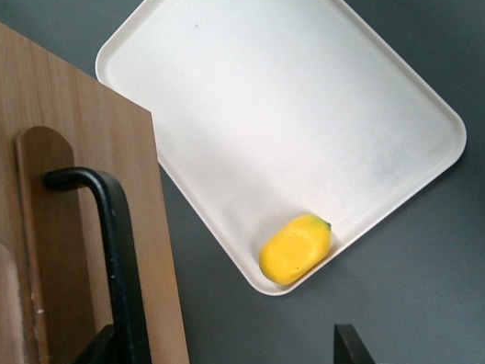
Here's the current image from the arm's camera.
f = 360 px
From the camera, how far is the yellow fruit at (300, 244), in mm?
340 millimeters

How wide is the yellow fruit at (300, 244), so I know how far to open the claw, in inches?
1.8 inches

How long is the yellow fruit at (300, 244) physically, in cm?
8.1 centimeters

